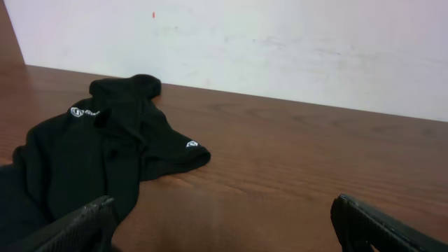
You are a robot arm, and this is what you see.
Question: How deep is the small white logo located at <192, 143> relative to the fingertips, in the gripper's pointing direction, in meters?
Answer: 0.253 m forward.

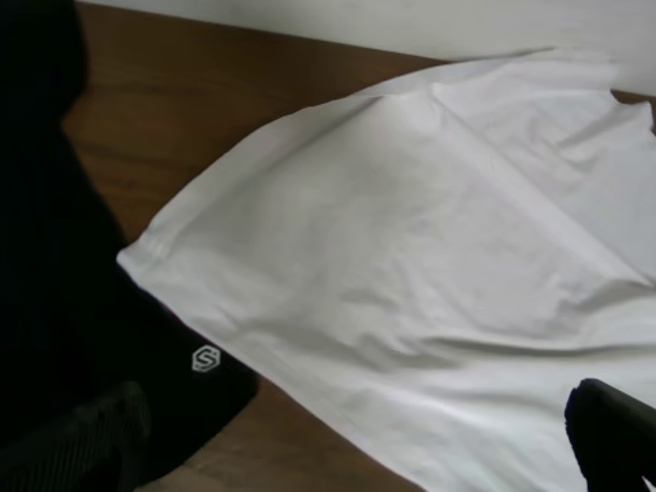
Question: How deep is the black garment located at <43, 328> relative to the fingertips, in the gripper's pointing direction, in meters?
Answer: 0.150 m forward.

